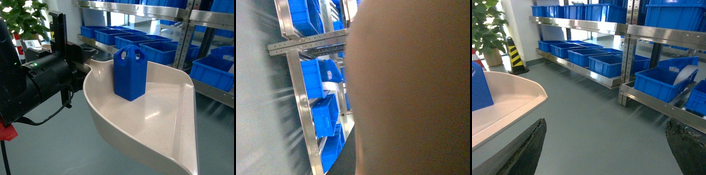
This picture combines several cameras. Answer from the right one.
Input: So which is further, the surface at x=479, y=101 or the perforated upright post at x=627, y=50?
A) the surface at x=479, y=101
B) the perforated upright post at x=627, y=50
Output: B
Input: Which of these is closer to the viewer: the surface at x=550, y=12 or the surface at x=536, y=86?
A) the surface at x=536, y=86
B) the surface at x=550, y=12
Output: A
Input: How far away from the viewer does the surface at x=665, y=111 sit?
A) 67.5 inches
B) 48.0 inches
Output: B
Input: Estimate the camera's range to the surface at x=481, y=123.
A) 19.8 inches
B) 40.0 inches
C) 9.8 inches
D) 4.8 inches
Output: C
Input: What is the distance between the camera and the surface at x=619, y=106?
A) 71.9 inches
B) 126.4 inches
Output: A
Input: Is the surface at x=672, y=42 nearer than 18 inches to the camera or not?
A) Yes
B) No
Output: B
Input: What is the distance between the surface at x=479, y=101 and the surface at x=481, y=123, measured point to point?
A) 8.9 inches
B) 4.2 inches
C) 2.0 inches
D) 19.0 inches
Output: C
